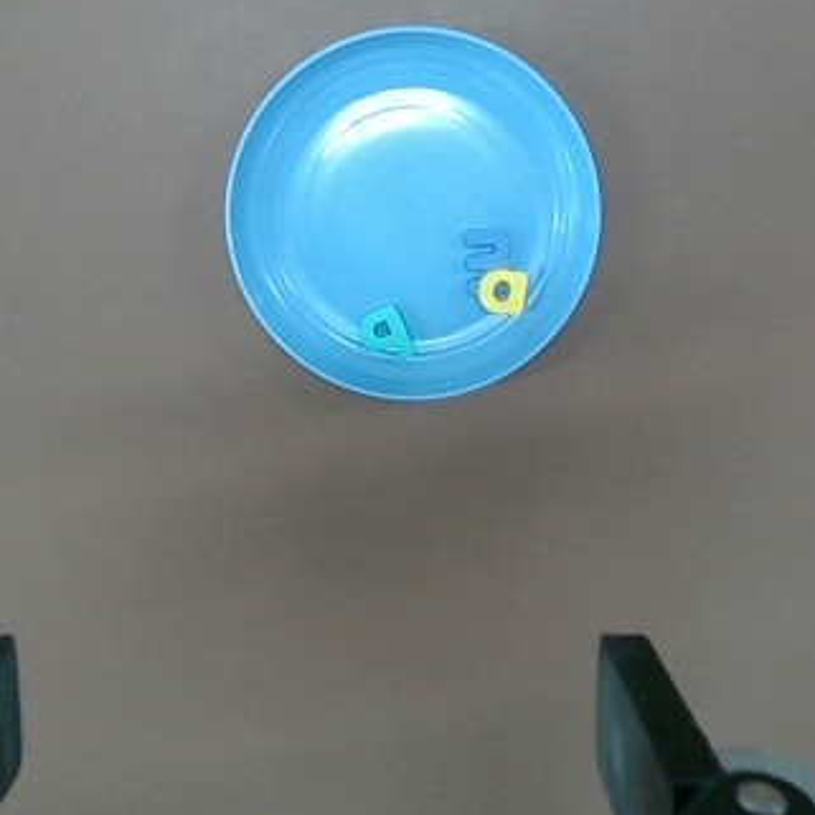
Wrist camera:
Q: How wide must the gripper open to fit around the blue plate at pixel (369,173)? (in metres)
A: 0.200 m
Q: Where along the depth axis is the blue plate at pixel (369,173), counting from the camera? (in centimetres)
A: 53.5 cm
